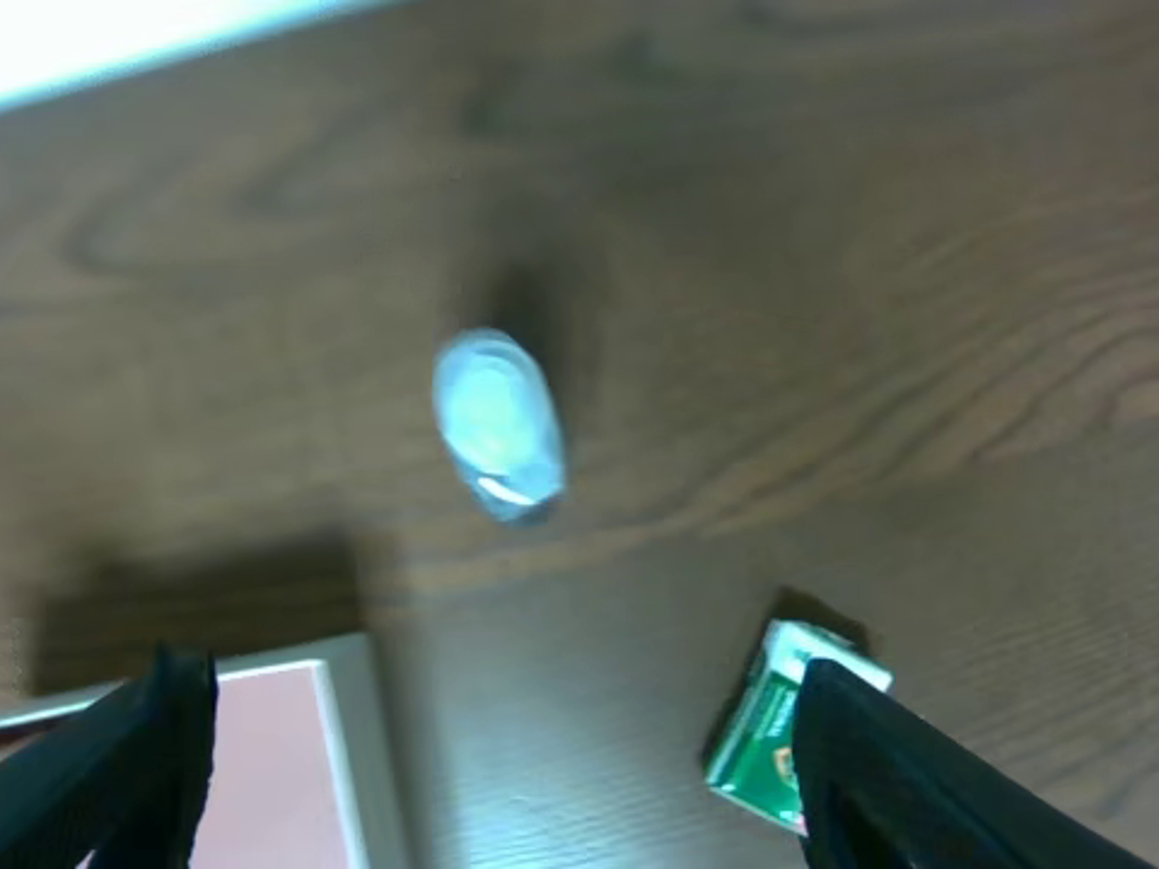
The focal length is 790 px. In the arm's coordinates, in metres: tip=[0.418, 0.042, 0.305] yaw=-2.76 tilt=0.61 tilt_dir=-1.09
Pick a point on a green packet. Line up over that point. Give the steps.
Green packet: pixel (754, 780)
Where the gripper would land: (543, 606)
Error right in the image ≈ 0.098 m
Error up in the image ≈ -0.078 m
Image right, in the arm's axes = (cos(yaw), sin(yaw)) = (cos(-2.76), sin(-2.76)) = (-0.928, -0.372)
Image up, in the arm's axes = (-sin(yaw), cos(yaw)) = (0.372, -0.928)
Move = error right × image right + error up × image up = 0.098 × (-0.928, -0.372) + (-0.078) × (0.372, -0.928) = (-0.120, 0.036) m
Goal = tip + move = (0.418, 0.042) + (-0.120, 0.036) = (0.298, 0.078) m
Length of the move = √((-0.120)² + 0.036²) = 0.125 m
Lined up before the move (within 0.02 m)? 0.125 ≥ 0.02, so no
